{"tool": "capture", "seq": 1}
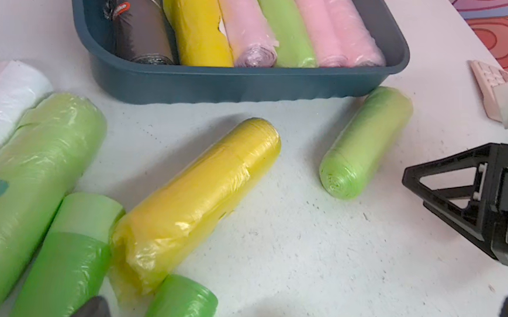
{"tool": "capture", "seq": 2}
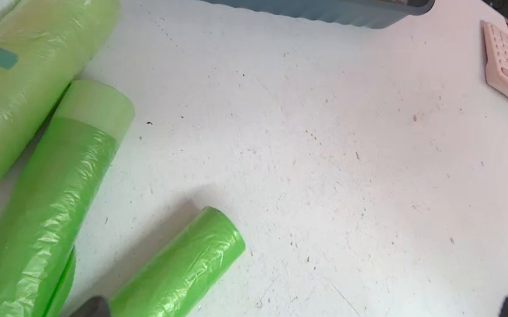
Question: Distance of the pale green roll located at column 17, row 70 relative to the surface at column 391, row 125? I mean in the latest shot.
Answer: The distance is about 34.9cm.

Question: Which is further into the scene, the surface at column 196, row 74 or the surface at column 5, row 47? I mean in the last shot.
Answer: That's the surface at column 196, row 74.

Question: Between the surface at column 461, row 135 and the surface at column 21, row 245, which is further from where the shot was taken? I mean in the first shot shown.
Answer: the surface at column 461, row 135

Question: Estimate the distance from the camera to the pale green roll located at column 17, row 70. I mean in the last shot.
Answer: The depth is 23.7cm.

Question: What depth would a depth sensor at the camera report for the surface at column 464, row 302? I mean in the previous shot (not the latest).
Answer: It's about 38.4cm away.

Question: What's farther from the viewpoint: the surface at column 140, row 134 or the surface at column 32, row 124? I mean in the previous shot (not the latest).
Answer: I'd go with the surface at column 140, row 134.

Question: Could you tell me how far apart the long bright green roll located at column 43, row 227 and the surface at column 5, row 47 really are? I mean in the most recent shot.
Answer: Best guess: 9.9cm.

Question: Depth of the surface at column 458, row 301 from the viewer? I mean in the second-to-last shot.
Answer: That's 38.2cm.

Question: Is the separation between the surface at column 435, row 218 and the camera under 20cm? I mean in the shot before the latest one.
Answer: no

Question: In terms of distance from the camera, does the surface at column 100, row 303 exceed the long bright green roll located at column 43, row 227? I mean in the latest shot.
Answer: no

